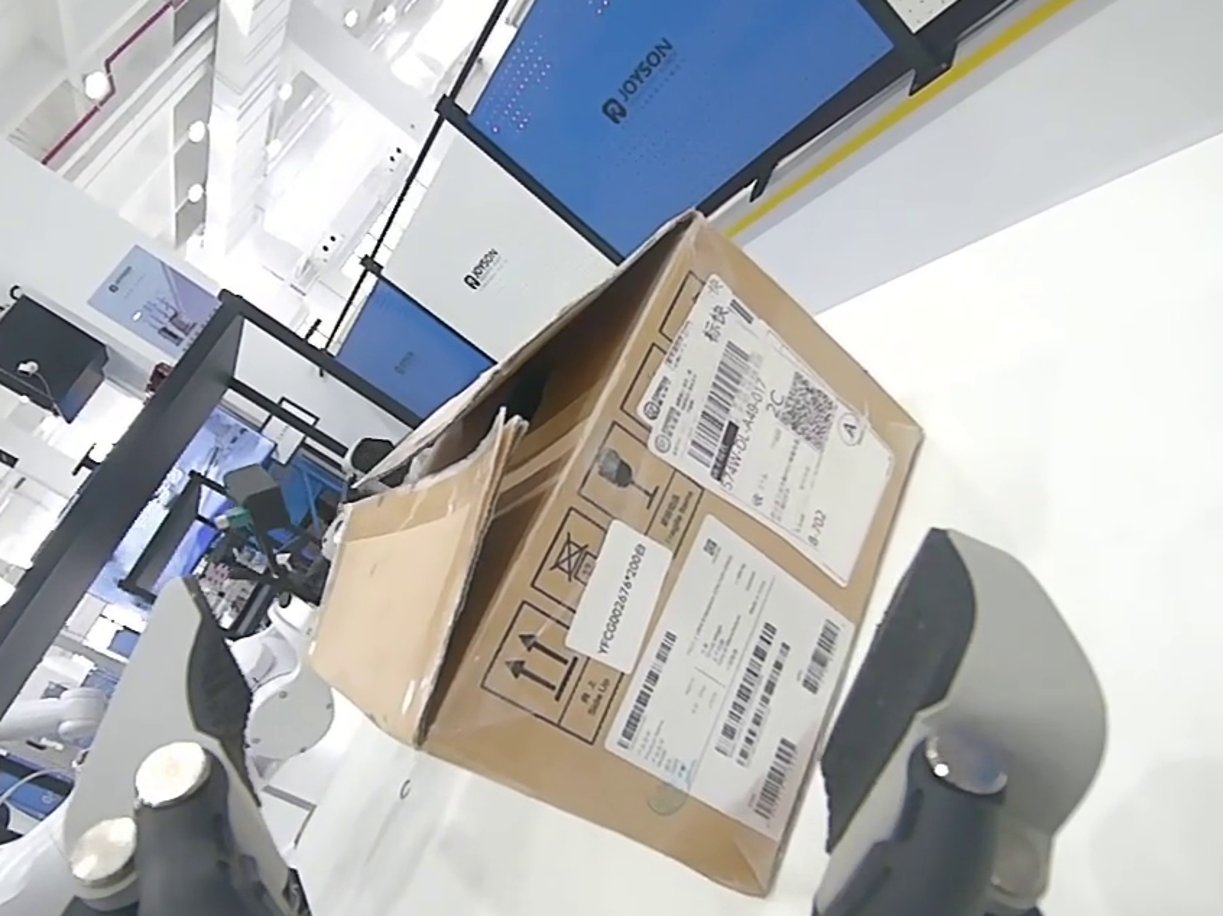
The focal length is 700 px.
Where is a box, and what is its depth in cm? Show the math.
Location: (661, 509)
Edges: (519, 792), (756, 265)
Span in pixels = √((756 − 519)² + (792 − 265)²) = 578 px
Physical span ≈ 23.3 cm
Distance from the camera = focal length × physical span ÷ span in pixels = 700 × 23.3 ÷ 578 = 28.2 cm
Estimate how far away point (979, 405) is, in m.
0.325
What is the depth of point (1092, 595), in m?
0.238
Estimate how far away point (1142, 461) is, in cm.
24.4
